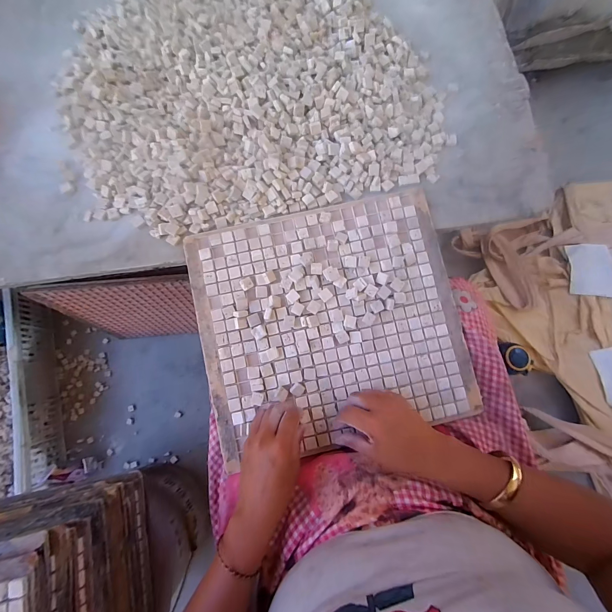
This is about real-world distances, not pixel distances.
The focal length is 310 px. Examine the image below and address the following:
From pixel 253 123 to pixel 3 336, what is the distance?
0.828m

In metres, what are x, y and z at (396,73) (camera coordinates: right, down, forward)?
(0.138, -0.355, 0.467)

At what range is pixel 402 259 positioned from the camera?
424mm

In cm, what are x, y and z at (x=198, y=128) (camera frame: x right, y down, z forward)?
(-15.9, -26.1, 45.0)

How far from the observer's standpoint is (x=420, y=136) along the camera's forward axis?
45.9 cm

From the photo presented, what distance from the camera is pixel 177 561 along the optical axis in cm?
57.2

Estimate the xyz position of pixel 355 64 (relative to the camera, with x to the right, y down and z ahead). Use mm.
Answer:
(75, -368, 466)

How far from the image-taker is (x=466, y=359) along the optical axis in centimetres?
41.2

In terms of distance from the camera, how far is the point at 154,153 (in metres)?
0.442

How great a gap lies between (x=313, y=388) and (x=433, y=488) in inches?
6.84

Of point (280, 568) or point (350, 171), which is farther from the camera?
point (350, 171)

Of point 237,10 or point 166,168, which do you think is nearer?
point 166,168

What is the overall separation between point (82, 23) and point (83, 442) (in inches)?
37.14

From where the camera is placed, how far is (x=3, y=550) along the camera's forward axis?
32.3 cm

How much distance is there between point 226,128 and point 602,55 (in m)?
1.373

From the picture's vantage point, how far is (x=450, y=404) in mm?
406

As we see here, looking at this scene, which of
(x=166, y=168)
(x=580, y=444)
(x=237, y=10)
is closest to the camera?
(x=166, y=168)

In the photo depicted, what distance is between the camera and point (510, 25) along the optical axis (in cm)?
84.4

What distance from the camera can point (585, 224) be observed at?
3.158ft

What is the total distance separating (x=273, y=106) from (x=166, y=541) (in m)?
0.759

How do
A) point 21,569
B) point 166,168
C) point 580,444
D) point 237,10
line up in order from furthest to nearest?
point 580,444
point 237,10
point 166,168
point 21,569

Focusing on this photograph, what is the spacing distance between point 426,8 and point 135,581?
100.9 cm

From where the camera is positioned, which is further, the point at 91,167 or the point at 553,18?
the point at 553,18
